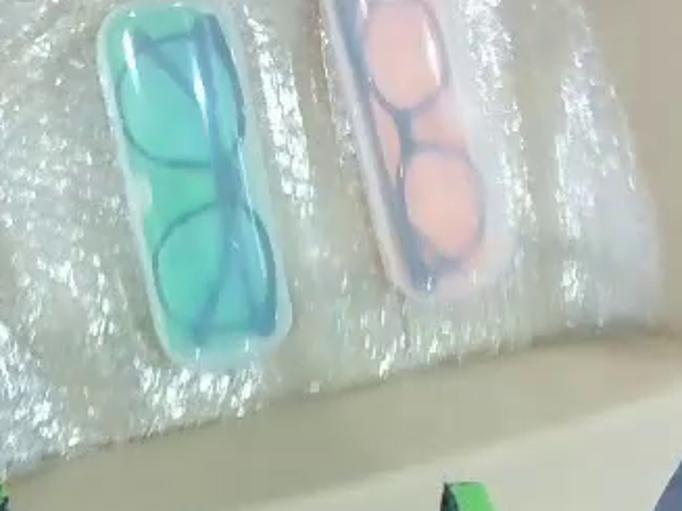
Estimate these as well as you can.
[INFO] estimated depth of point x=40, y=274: 31.6 centimeters
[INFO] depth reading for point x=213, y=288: 31.4 centimeters
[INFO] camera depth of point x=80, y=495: 29.0 centimeters
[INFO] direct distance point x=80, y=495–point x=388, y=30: 24.3 centimeters
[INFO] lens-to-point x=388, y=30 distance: 33.3 centimeters
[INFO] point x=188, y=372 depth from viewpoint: 33.9 centimeters
